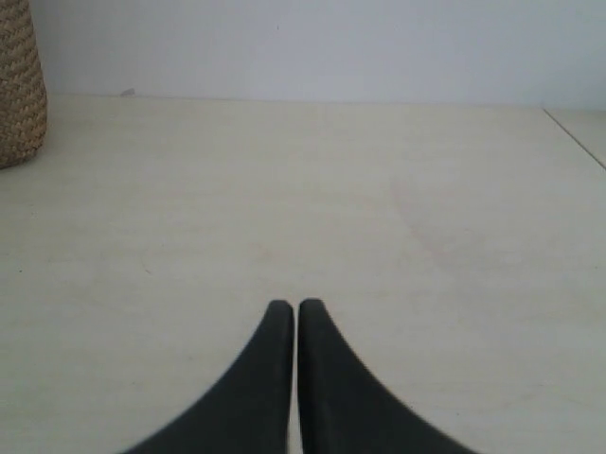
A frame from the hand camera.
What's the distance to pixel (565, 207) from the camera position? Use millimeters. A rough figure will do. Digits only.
421
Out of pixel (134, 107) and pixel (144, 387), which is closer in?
pixel (144, 387)
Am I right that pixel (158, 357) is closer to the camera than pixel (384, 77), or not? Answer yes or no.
Yes
